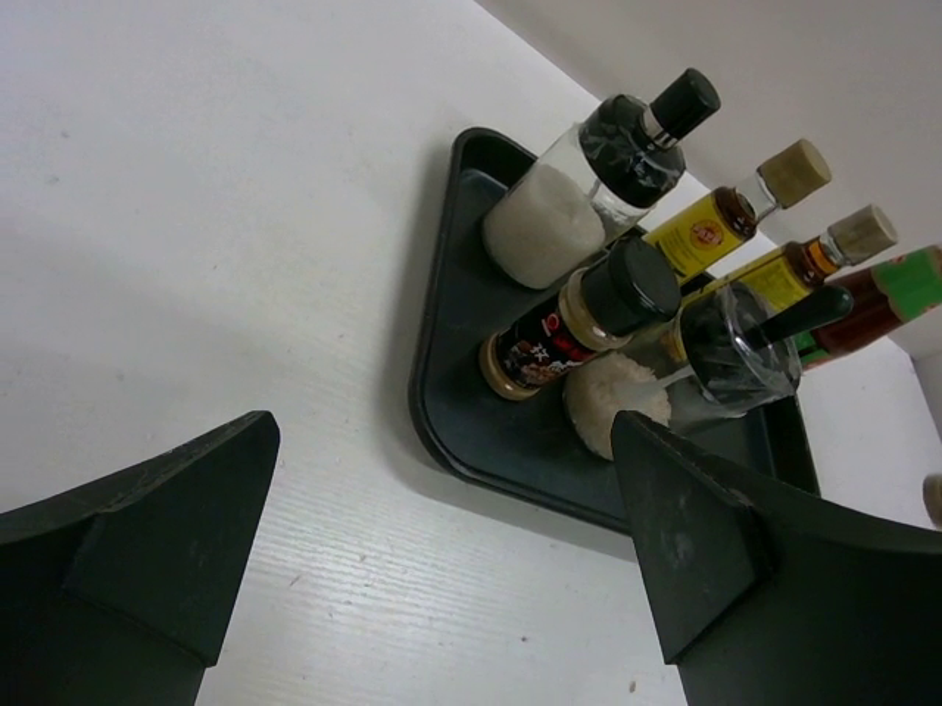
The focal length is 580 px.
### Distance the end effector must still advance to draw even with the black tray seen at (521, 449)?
approx. 76 mm

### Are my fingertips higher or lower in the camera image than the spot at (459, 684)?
higher

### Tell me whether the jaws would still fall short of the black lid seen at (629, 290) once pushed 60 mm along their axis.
yes

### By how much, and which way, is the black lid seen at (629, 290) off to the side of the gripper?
right 75 mm

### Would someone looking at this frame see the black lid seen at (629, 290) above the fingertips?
yes

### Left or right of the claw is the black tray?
right

